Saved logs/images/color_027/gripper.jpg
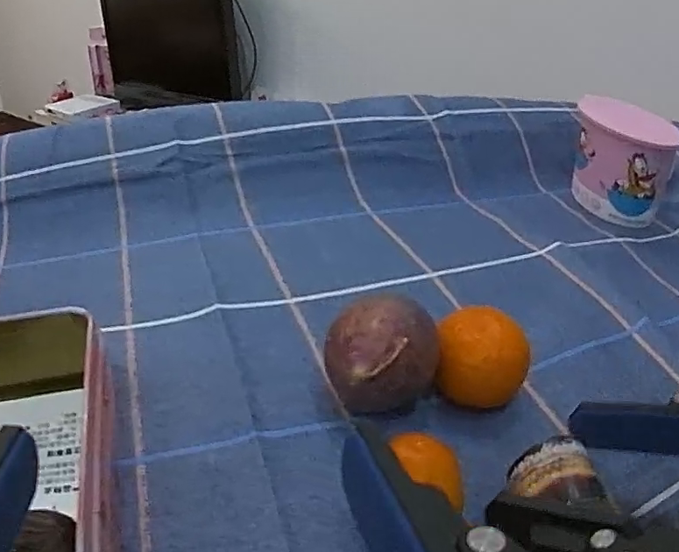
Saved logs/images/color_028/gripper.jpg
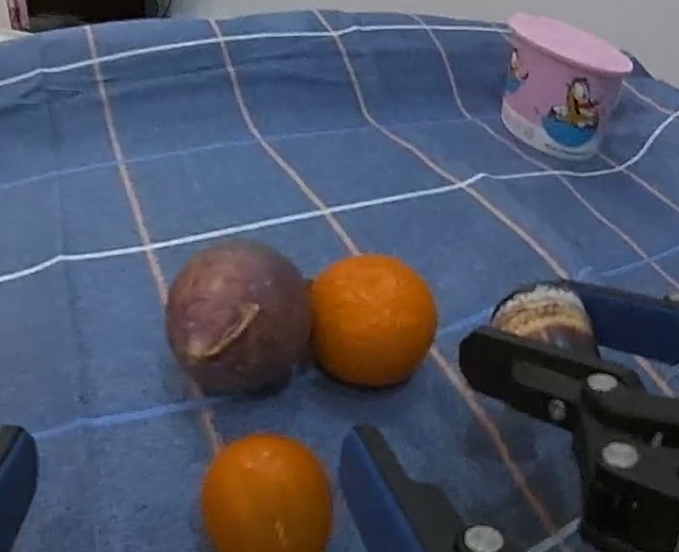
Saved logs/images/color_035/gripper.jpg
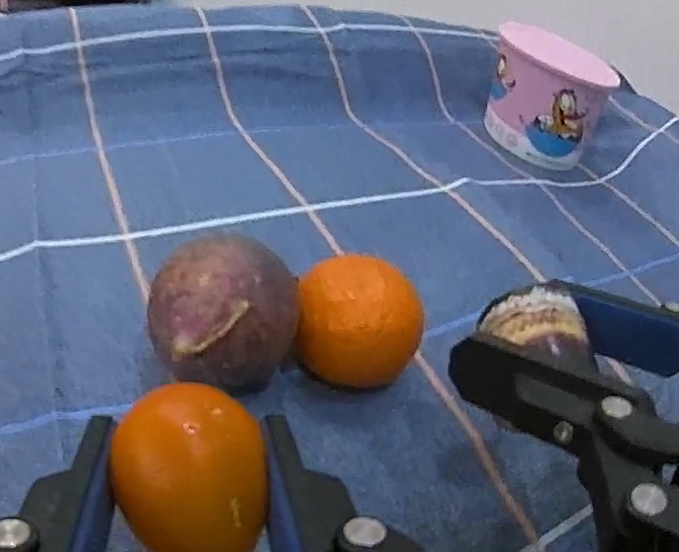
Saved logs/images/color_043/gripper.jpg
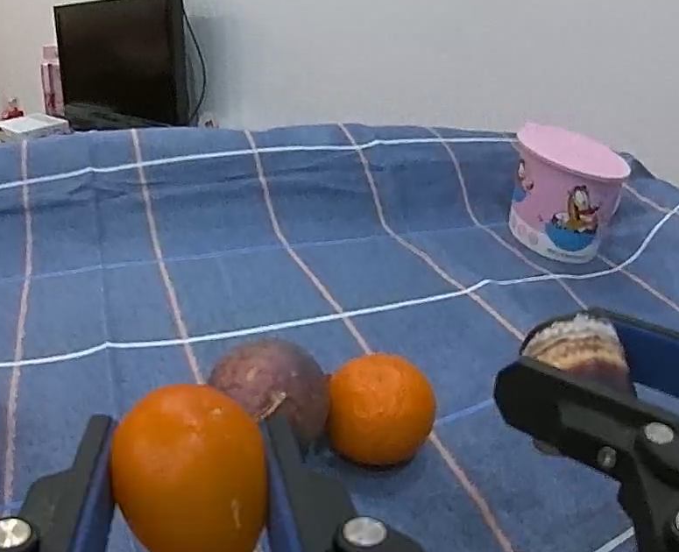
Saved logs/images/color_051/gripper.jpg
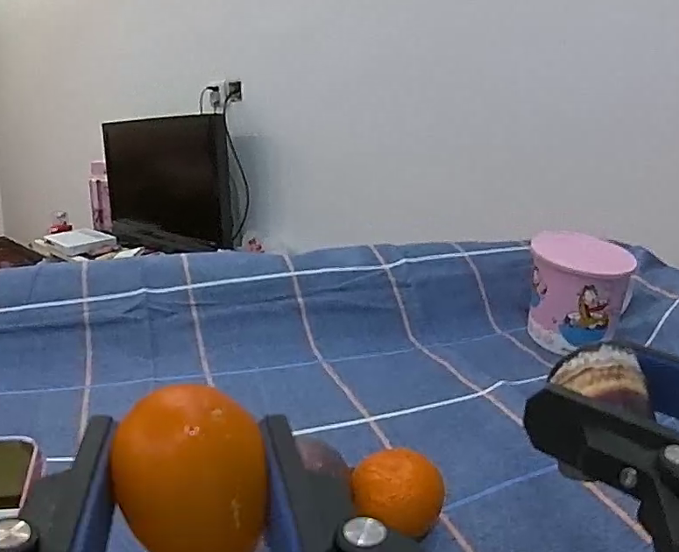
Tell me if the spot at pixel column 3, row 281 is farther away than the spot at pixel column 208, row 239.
no
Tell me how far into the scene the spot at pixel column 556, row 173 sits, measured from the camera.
109.3 centimetres
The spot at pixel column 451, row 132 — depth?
125.0 centimetres
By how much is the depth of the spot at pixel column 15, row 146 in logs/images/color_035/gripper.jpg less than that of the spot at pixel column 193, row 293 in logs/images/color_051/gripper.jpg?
16.5 centimetres
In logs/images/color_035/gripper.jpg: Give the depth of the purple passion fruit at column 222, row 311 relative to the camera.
14.3 centimetres
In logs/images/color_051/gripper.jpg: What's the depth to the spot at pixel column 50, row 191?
295.8 centimetres
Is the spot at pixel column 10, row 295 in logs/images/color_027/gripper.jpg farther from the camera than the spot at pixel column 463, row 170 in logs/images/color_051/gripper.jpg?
no
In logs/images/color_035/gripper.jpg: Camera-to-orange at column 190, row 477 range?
8.9 centimetres
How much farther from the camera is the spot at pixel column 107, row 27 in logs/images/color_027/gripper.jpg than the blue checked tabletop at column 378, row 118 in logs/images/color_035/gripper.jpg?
144.0 centimetres
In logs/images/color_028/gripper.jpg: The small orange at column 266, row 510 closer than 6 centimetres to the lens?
no
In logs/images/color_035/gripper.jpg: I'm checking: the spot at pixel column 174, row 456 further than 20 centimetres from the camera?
no
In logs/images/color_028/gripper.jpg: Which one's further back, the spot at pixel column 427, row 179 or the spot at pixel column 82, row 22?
the spot at pixel column 82, row 22
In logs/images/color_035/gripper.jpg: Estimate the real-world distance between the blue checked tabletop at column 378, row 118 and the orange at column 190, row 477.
32.9 centimetres
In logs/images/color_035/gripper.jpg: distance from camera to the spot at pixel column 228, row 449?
9.5 centimetres
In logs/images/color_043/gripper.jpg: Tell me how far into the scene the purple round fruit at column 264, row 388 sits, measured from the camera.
17.9 centimetres
